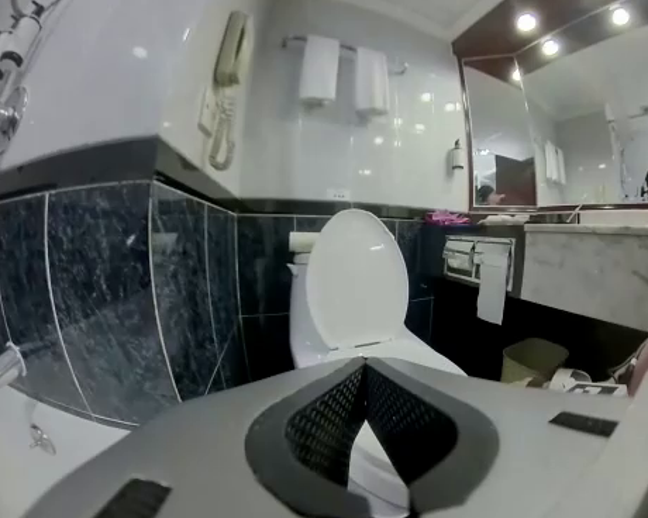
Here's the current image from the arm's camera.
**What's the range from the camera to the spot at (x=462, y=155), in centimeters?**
I'd say 89.0 cm.

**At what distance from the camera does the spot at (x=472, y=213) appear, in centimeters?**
Depth: 99.0 cm.

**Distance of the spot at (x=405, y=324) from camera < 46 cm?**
no

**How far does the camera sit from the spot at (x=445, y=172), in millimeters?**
952 mm or so.

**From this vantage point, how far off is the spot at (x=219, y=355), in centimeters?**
Maybe 53.3 cm.

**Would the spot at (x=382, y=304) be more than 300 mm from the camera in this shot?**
yes

